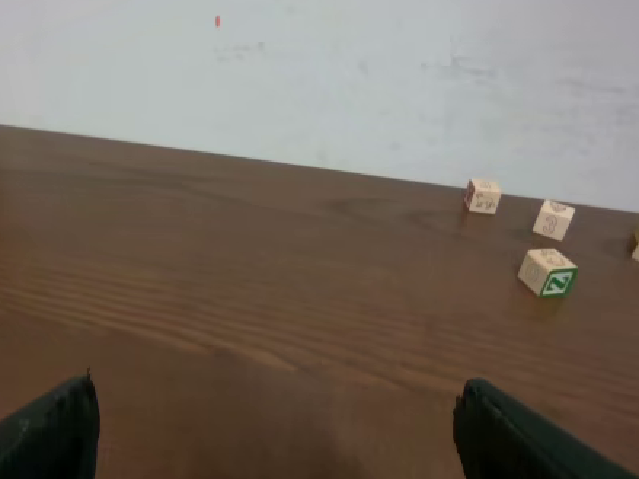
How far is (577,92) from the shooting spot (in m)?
0.532

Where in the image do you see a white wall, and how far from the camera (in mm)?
(393, 60), 539 mm

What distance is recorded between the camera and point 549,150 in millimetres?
569

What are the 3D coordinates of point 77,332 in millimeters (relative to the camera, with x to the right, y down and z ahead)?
(-173, 67, 325)

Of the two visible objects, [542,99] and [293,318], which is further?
[542,99]

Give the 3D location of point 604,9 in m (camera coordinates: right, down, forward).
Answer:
(0.281, -0.228, 0.488)

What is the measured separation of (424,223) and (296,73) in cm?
23.3

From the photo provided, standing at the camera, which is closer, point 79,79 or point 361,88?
point 361,88

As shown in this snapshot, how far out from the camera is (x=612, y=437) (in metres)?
0.306

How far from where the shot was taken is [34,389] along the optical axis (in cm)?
28.0

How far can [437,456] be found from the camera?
27.8 cm

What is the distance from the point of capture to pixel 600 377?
1.144ft

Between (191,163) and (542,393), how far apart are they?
456 mm

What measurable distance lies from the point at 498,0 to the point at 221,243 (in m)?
0.374

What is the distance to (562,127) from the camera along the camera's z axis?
21.78 inches

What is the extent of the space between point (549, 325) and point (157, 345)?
0.304 m

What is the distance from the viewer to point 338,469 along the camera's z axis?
0.864 ft

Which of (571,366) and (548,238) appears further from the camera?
(548,238)
